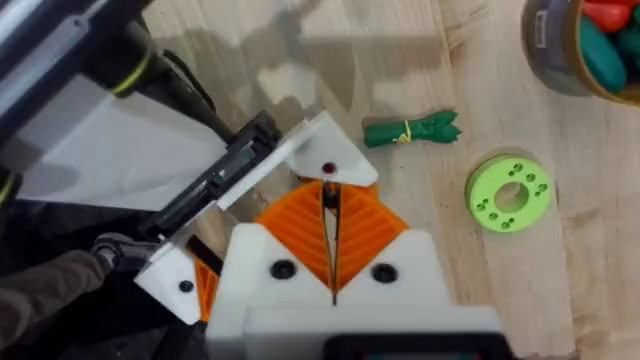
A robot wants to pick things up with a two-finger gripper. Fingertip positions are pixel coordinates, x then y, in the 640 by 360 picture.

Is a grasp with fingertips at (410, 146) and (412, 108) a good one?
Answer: Yes

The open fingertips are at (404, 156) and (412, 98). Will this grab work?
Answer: Yes

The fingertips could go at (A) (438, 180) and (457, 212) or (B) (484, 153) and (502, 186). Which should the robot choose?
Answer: B

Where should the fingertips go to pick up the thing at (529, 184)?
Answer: [[502, 193], [538, 146]]

